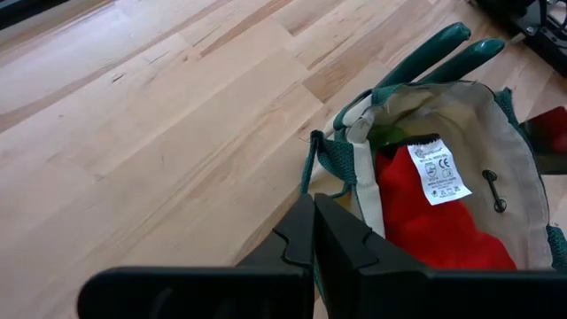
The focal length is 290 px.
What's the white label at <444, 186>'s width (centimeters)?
About 2.2 centimeters across.
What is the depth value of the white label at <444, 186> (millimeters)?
Around 163 millimeters.
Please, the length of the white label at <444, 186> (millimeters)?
I'd guess 35 millimeters.
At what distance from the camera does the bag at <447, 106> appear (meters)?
0.215 meters or so.
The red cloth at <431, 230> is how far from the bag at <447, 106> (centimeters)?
My estimate is 9.8 centimeters.
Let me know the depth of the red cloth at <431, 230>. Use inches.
Roughly 6.9 inches.
